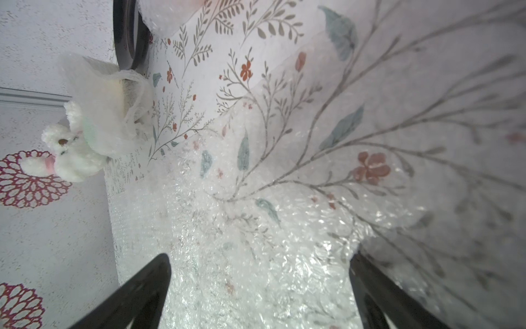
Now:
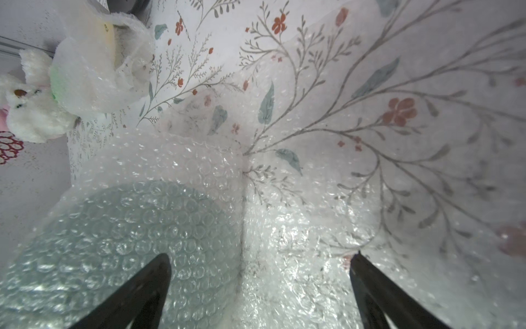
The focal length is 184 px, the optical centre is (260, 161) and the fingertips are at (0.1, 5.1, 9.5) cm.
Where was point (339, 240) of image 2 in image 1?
[323, 307]
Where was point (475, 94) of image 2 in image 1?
[454, 151]
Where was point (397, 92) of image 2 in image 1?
[366, 145]
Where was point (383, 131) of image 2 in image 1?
[355, 189]
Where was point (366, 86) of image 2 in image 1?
[332, 137]
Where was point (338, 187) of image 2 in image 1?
[316, 246]
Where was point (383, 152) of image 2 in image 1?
[358, 213]
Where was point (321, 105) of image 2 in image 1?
[291, 156]
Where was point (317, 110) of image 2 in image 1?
[287, 160]
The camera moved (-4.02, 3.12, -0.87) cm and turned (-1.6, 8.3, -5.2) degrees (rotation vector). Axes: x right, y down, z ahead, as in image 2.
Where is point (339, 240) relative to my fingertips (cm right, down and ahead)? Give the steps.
Match in image 1: (323, 307)
Lens distortion: small
Without the rotation = (323, 307) rotated by (1.6, -8.3, 5.2) degrees = (281, 298)
Parallax in x = 281 - 339 = -58 px
Pixels from centre = 281 - 260 = 21 px
Depth = (focal length × move right - pixels from centre × move ahead) / parallax = (184 × (-4.02) - 21 × (-0.87)) / (-58) = (-739.68 - (-18.27)) / (-58) = -721.41 / (-58) = 12.4 cm
Right of the camera ≈ 5.3 cm
Down from the camera ≈ 5.0 cm
Offset = (right, down, depth) - fingertips = (5.3, 5.0, 12.4) - (0.1, 5.1, 9.5) = (5.2, -0.1, 2.9) cm
Between the fingers? no
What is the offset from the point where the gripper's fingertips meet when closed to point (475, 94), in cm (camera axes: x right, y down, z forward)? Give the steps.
Match in image 1: (454, 151)
Lens distortion: small
Without the rotation = (454, 151) rotated by (1.6, -8.3, 5.2) degrees = (405, 162)
Parallax in x = 405 - 475 = -70 px
Pixels from centre = 405 - 260 = 145 px
Depth = (focal length × move right - pixels from centre × move ahead) / parallax = (184 × (-4.02) - 145 × (-0.87)) / (-70) = (-739.68 - (-126.15)) / (-70) = -613.53 / (-70) = 8.8 cm
Right of the camera ≈ 10.3 cm
Down from the camera ≈ -3.0 cm
Offset = (right, down, depth) - fingertips = (10.3, -3.0, 8.8) - (0.1, 5.1, 9.5) = (10.2, -8.1, -0.7) cm
Between the fingers? no
